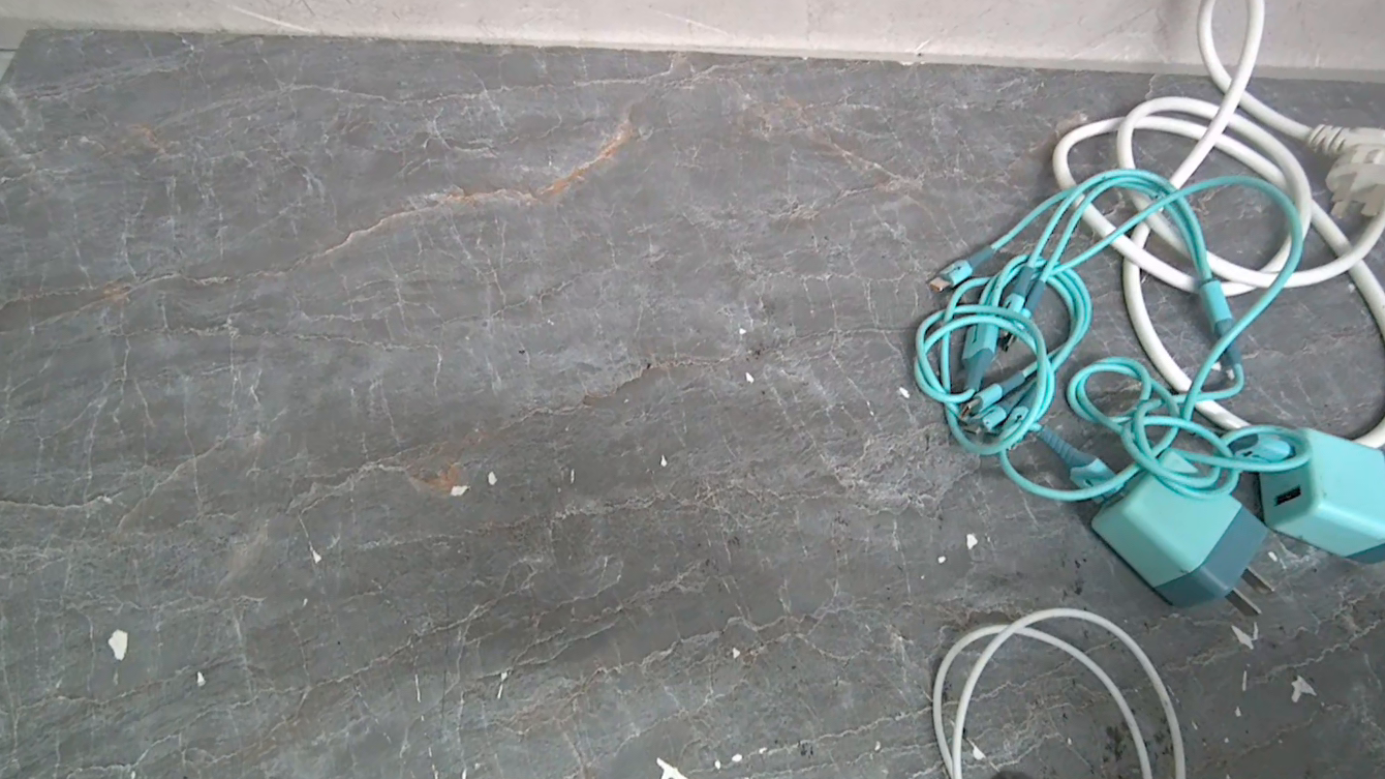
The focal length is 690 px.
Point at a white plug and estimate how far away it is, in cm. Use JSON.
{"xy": [1375, 168], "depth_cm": 37.8}
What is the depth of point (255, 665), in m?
0.252
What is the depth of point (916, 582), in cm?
28.2
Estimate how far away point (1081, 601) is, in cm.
28.3
